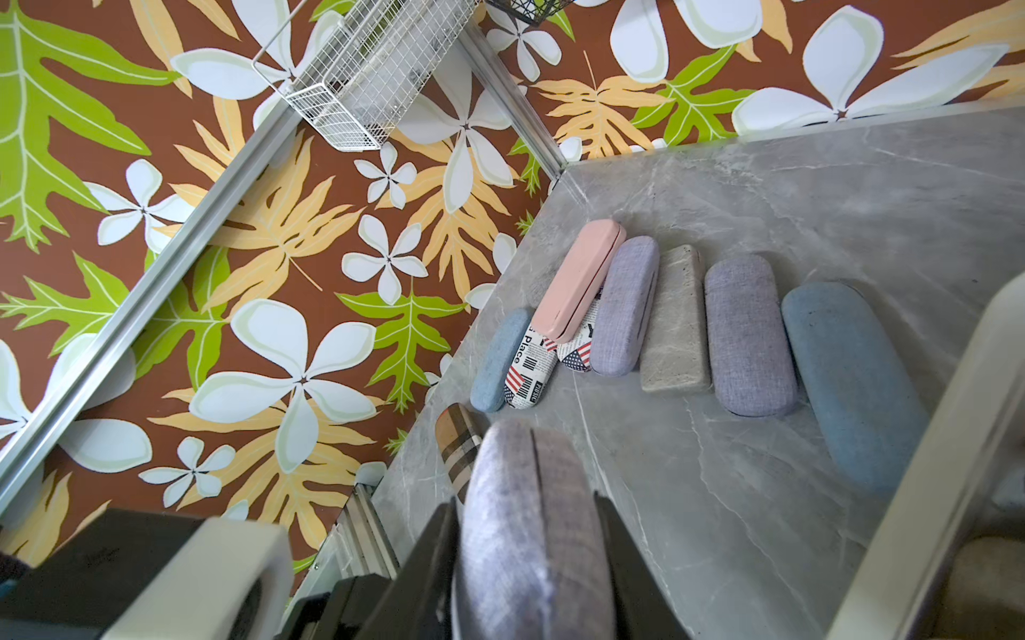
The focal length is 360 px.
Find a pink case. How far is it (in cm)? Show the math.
Position in the image: (578, 281)
Endpoints: (547, 337), (612, 220)
Apparent span = √((612 - 547)² + (337 - 220)²) = 134 px
Actual span ≈ 16.0 cm
Distance from the camera = focal length × actual span / apparent span = 360 × 16.0 / 134 = 43.0 cm
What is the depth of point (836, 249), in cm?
34.7
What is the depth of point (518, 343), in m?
0.531
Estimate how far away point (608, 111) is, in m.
0.611
